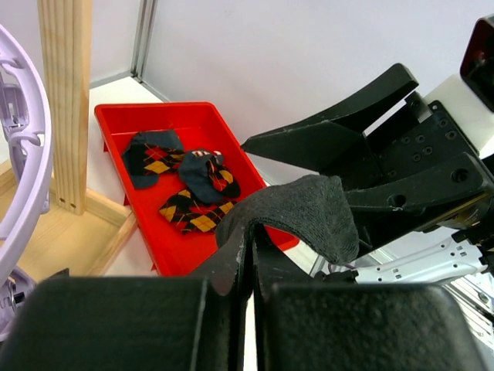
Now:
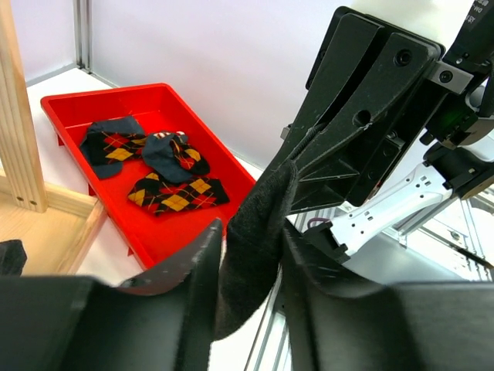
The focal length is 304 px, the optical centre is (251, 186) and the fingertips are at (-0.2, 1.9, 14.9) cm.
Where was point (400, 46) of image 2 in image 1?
[463, 165]
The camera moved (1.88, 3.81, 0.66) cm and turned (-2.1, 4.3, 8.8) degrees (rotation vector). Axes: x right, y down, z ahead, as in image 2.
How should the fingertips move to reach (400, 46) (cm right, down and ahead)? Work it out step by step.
Match in image 1: (463, 165)
Lens distortion: small
Corrected for the turn = (463, 165) rotated by (2.1, -4.3, -8.8) degrees = (426, 126)
Parallax in y = 126 - 46 = 80 px
Pixels from centre = 126 - 186 = -60 px
Depth = (focal length * move down - pixels from centre * move ahead) / parallax = (304 * 3.81 - (-60) * 0.66) / 80 = (1158.24 - (-39.6)) / 80 = 1197.84 / 80 = 15.0 cm
Right of the camera ≈ 7.5 cm
Down from the camera ≈ -7.0 cm
Offset = (right, down, depth) - fingertips = (7.5, -7.0, 15.0) - (-0.2, 1.9, 14.9) = (7.7, -8.9, 0.1) cm
Between the fingers? no
